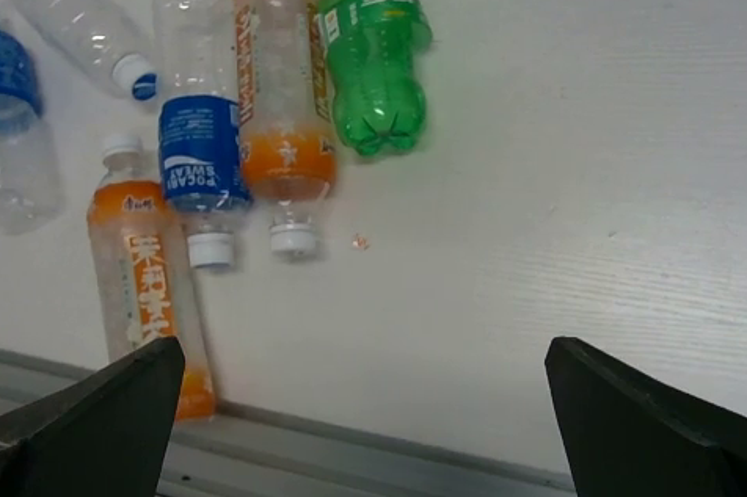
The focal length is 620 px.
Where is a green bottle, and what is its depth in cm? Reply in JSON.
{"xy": [374, 38], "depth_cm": 38.2}
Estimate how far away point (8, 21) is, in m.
0.563
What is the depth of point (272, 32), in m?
0.403
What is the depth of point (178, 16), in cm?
49.4
